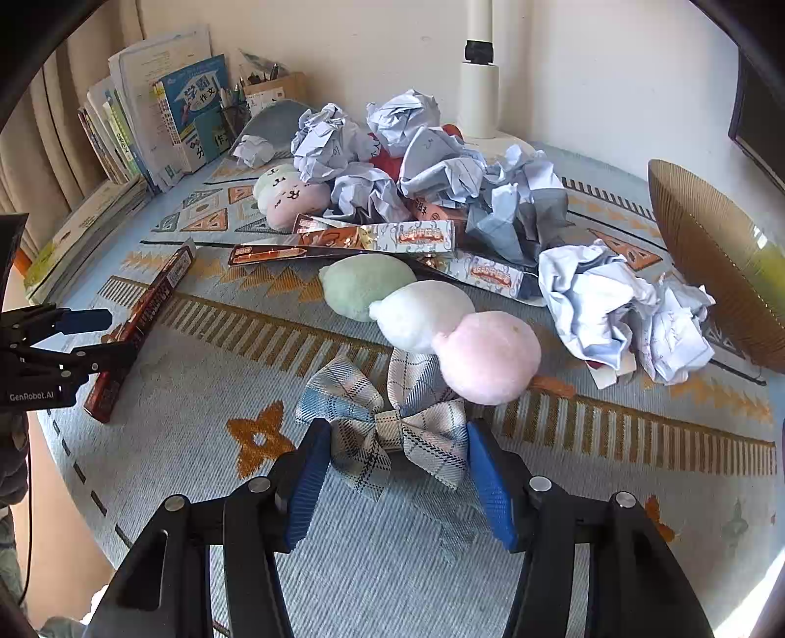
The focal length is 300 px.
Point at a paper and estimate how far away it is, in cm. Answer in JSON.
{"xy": [396, 120], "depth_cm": 14.7}
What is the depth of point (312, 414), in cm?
12.5
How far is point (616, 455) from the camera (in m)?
0.114
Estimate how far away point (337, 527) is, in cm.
11.0
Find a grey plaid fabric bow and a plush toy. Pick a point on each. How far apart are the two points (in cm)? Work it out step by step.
Grey plaid fabric bow: at (423, 424), depth ≈ 11.3 cm
Plush toy: at (423, 308), depth ≈ 12.7 cm
Offset across the image ≈ 4.6 cm
Depth offset = 12.7 - 11.3 = 1.4 cm
Distance = √(offset across the image² + depth offset²) = √(4.6² + 1.4²) = 4.8 cm
